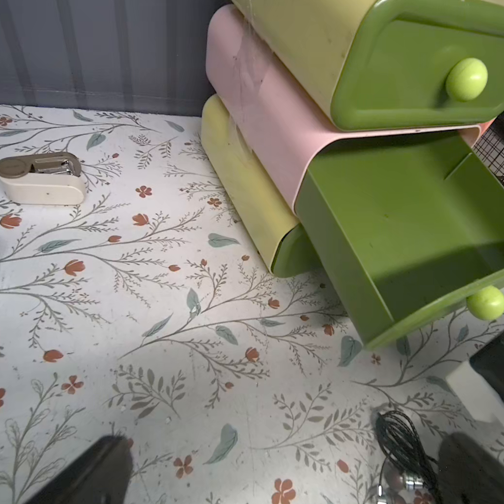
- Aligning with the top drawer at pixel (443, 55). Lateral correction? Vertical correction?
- The offset is 10.1 cm right and 10.5 cm up.
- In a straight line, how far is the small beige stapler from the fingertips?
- That's about 31.4 cm.
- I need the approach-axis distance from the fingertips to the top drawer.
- 17.2 cm or so.
